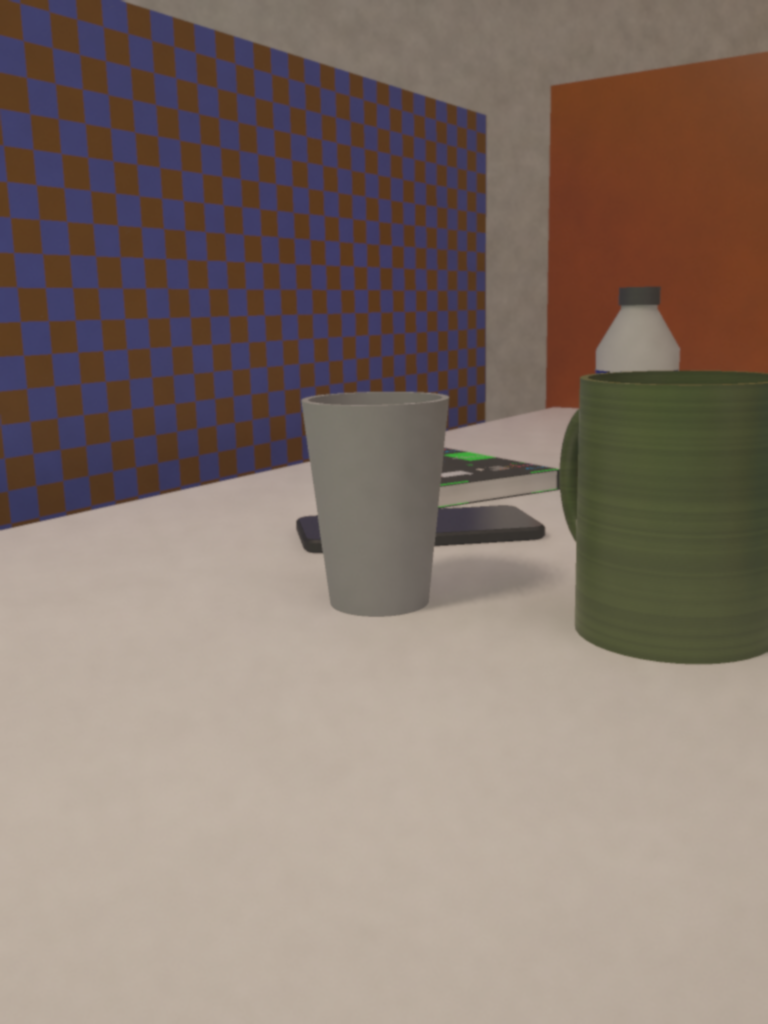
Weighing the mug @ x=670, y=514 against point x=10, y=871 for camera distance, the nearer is point x=10, y=871.
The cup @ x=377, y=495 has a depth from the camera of 0.418m.
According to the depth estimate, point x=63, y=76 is 0.761m from the camera.
